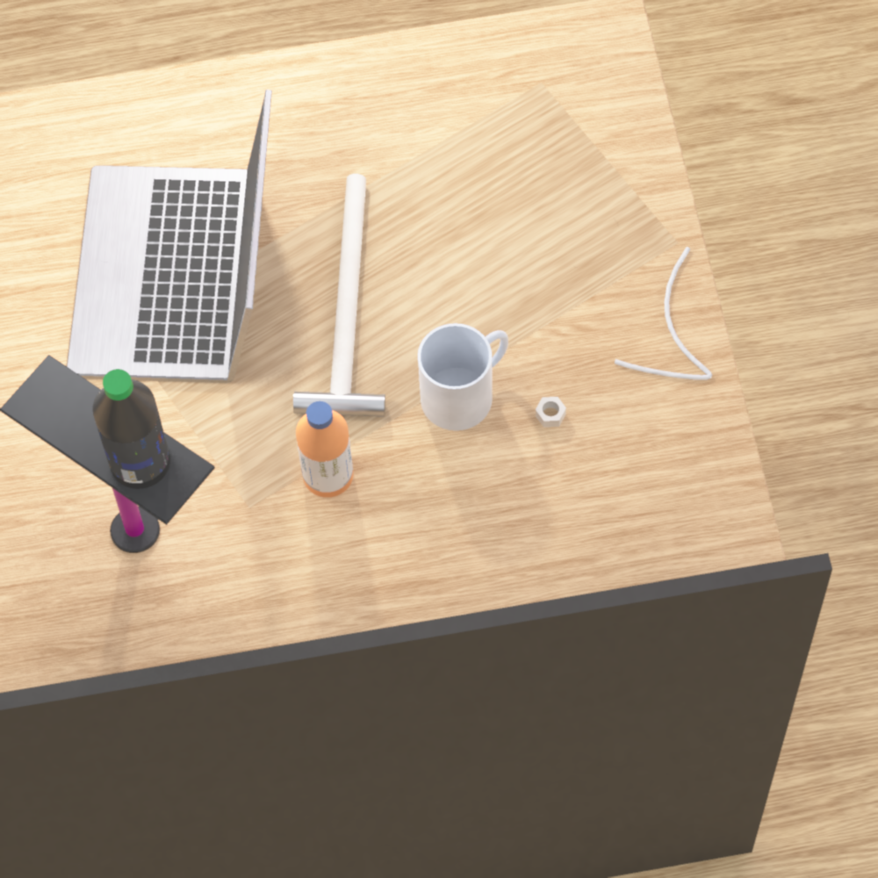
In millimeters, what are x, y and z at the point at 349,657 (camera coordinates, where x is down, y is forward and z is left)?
(238, 2816, 97)

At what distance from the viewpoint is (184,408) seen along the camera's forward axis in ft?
10.330

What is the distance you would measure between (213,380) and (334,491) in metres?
0.216

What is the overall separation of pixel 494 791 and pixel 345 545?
0.444 meters

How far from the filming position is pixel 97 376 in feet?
10.368

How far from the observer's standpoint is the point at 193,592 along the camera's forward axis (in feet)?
9.976

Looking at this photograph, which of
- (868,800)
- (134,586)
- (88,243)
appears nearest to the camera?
(134,586)

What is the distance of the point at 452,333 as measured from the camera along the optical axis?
3082 mm

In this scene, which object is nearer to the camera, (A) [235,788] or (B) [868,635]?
(A) [235,788]

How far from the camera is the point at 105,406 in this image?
269.2 cm

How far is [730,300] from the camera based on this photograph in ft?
13.642

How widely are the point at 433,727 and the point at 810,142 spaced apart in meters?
1.611

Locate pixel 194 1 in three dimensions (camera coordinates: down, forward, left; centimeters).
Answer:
(-75.2, 444.3, 42.0)

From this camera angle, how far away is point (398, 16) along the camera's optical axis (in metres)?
4.420

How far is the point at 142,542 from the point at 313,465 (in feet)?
0.746

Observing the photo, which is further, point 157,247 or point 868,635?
point 868,635

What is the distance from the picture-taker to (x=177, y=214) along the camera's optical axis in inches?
128.26

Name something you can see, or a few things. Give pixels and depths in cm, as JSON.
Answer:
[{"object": "nut", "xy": [552, 404], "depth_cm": 313.0}]
